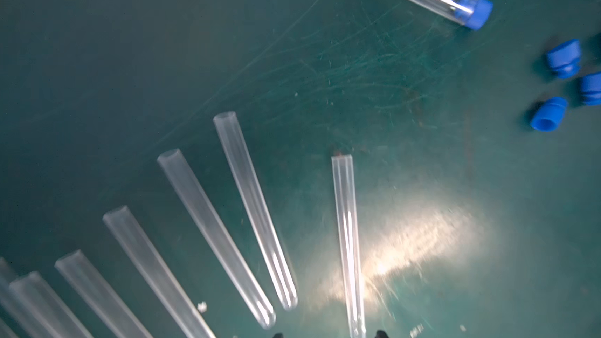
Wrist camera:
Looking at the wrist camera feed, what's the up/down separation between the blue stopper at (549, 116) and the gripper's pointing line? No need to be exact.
Should be 0.06 metres up.
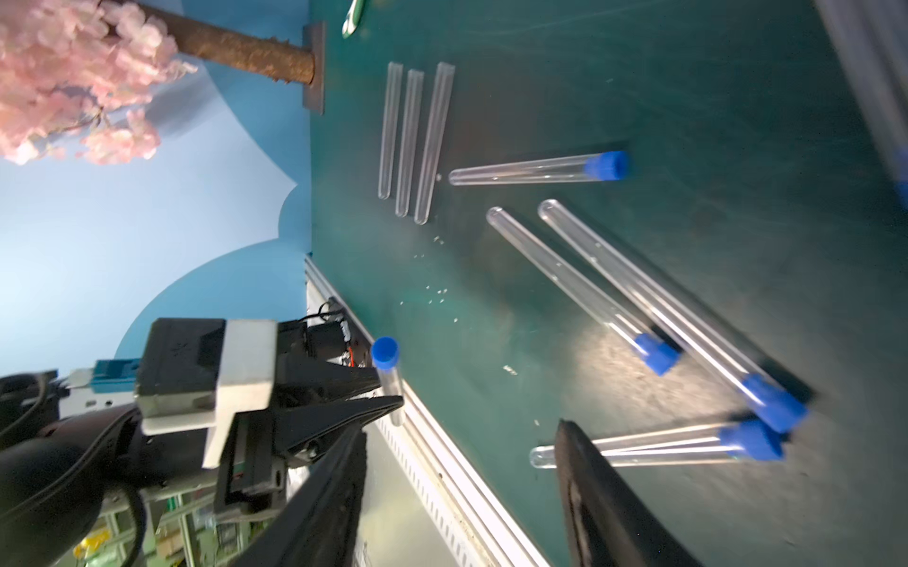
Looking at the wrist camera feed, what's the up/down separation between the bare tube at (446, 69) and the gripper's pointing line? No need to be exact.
Should be 0.11 metres up.
